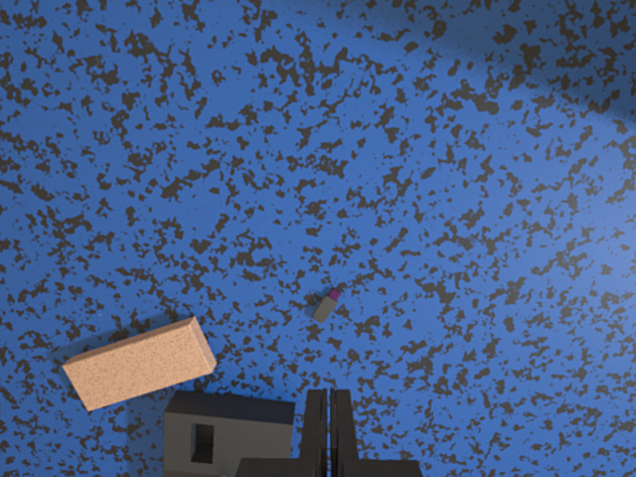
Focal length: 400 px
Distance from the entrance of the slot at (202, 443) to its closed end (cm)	2.1
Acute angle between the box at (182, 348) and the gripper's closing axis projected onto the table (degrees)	19
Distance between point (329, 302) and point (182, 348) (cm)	12.0
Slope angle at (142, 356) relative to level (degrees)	0
